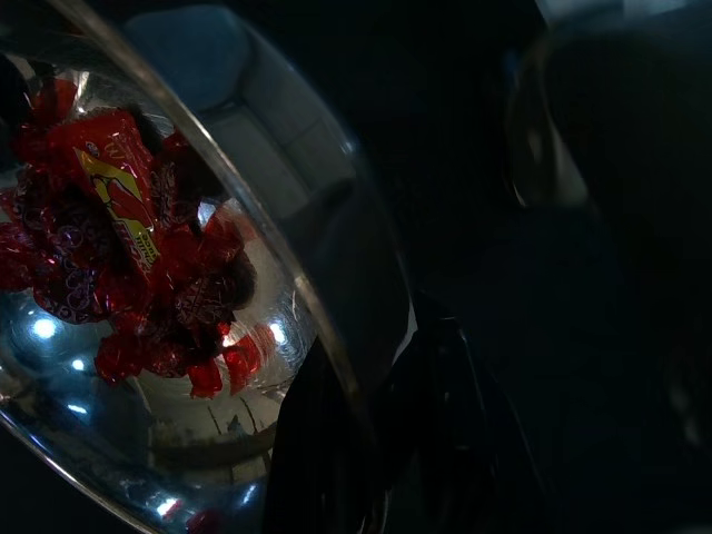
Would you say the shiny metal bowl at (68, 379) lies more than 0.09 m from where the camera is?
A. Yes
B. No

A

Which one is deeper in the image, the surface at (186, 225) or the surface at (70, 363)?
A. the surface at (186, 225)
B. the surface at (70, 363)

B

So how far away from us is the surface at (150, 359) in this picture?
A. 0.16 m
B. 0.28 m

A

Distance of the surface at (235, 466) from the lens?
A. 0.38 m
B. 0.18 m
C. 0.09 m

B

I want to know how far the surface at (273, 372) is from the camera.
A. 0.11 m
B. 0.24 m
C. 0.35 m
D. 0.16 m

D

